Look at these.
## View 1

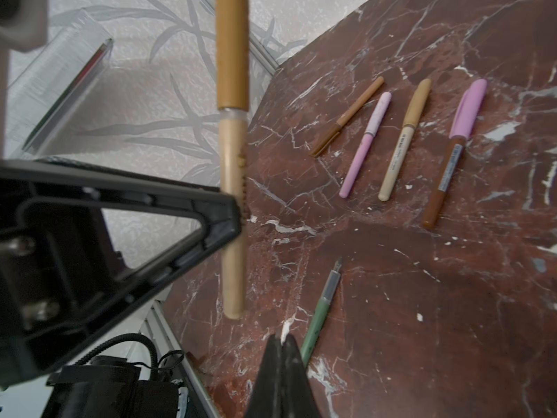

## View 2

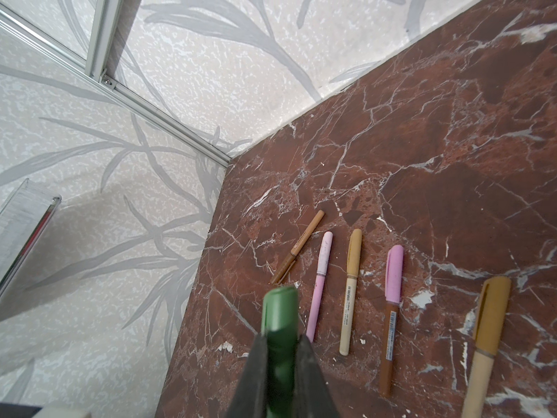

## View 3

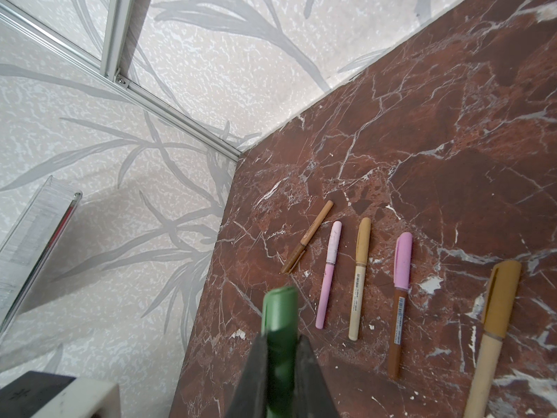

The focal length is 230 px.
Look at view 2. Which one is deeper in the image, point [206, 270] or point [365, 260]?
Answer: Point [206, 270].
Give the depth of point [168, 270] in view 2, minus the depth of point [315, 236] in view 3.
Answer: 26 centimeters.
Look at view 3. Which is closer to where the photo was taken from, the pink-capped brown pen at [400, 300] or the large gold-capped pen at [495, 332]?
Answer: The large gold-capped pen.
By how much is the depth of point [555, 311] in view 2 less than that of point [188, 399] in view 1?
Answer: 14 centimeters.
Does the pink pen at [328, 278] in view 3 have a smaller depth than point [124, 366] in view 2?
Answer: Yes.
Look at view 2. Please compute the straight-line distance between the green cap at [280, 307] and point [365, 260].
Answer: 24 centimeters.
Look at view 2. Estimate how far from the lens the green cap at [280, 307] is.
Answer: 9 centimeters.
